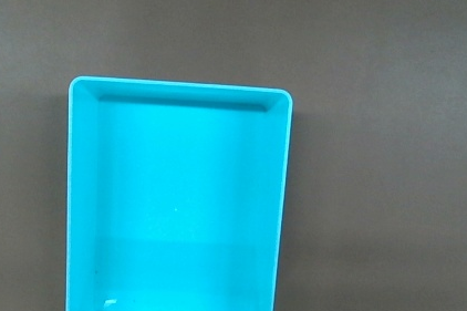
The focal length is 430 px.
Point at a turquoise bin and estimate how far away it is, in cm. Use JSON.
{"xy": [174, 220], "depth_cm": 56.2}
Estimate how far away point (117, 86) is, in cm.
46.5
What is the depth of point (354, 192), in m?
0.562
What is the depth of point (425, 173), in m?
0.559
